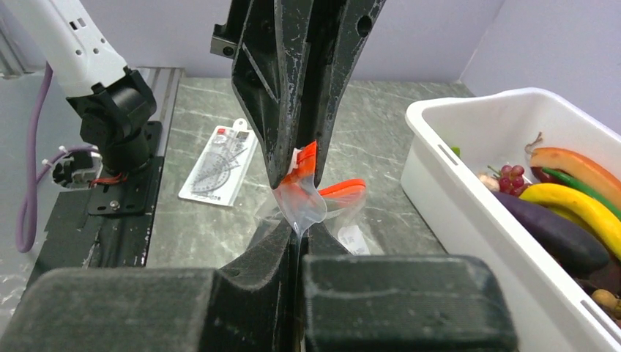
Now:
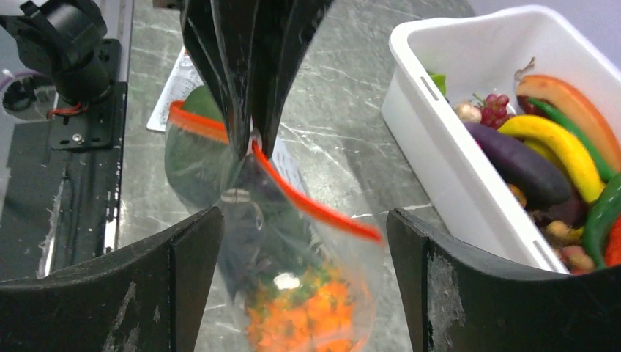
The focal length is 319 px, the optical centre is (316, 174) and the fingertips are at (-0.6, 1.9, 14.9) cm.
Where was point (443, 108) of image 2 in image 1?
[463, 171]
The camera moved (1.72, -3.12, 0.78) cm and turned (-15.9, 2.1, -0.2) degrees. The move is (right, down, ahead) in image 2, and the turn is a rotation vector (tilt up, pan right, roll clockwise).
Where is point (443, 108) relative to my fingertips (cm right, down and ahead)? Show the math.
Match in image 1: (463, 171)
Lens distortion: small
Without the rotation = (463, 171) rotated by (15.9, -2.1, 0.2) degrees = (455, 81)
Shift in y = 81 − 108 = -27 px
Pixels from centre = 81 − 174 = -93 px
Depth = (focal length × move down − pixels from centre × move ahead) / shift = (319 × (-3.12) − (-93) × 0.78) / (-27) = (-995.28 − (-72.54)) / (-27) = -922.74 / (-27) = 34.2 cm
Right of the camera = (x − centre x) × depth / focal length = (443 − 316) × 34.2 / 319 = 13.6 cm
Down from the camera = (y − centre y) × depth / focal length = (108 − 174) × 34.2 / 319 = -7.1 cm
From the fingertips = (right, down, depth) − fingertips = (13.6, -7.1, 34.2) − (-0.6, 1.9, 14.9) = (14.2, -9.0, 19.3) cm
Would the fingertips close on that exact spot? no
